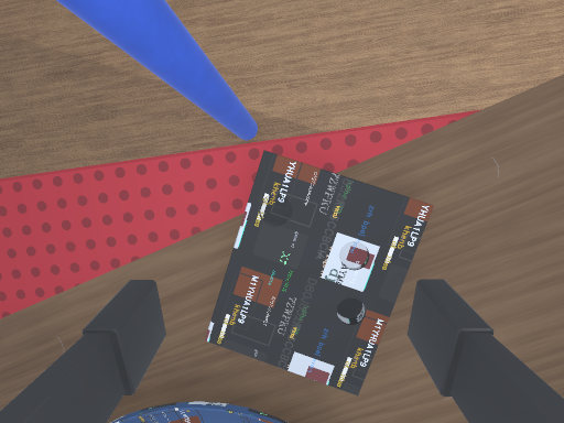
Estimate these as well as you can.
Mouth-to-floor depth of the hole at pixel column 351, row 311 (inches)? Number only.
0.3
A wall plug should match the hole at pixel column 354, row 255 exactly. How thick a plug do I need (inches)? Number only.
0.6
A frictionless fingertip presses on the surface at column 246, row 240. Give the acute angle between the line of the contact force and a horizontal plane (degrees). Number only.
90
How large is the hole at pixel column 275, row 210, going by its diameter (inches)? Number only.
0.7
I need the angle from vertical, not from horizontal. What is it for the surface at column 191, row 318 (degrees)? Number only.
90
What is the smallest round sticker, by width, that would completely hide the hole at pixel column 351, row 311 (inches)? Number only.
0.6
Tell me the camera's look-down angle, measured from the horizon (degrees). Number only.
83
